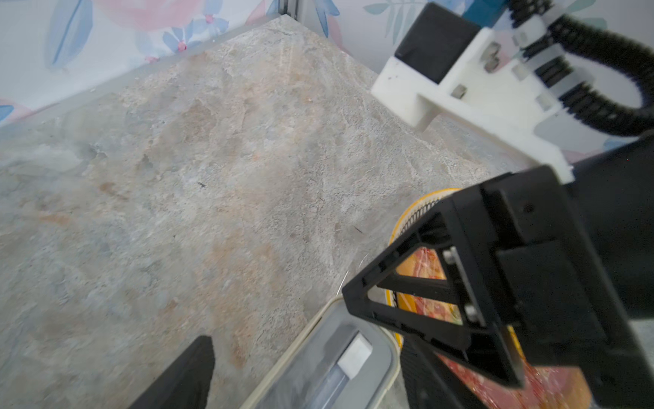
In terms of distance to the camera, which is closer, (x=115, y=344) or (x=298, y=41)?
(x=115, y=344)

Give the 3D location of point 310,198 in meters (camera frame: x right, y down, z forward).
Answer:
(-0.019, -0.006, 0.263)

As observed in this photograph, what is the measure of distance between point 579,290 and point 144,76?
1.329ft

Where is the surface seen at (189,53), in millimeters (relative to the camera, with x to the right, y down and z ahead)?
(-189, -193, 330)

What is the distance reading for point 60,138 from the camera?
0.753 feet

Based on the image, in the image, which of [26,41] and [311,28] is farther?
[311,28]

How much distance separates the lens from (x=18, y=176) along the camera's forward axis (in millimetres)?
203

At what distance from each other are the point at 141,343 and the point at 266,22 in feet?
1.480

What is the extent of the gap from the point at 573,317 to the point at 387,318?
0.074 m

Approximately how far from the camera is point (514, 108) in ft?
0.379

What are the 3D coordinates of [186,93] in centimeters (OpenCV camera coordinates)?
(-17.2, -12.6, 29.3)

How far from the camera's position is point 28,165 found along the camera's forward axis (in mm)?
210

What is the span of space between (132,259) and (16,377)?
88 millimetres

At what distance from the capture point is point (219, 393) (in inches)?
6.71

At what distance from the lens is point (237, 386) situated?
0.574ft

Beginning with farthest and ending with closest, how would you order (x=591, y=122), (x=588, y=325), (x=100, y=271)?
(x=100, y=271) → (x=591, y=122) → (x=588, y=325)

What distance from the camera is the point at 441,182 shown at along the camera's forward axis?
0.318 meters

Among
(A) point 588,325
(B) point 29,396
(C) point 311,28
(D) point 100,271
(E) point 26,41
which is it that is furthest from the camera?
(C) point 311,28

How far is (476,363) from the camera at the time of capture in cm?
10.4

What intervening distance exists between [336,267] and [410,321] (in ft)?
0.367

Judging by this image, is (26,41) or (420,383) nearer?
(420,383)

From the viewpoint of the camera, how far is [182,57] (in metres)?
0.324

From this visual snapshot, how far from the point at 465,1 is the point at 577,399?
40.7 centimetres
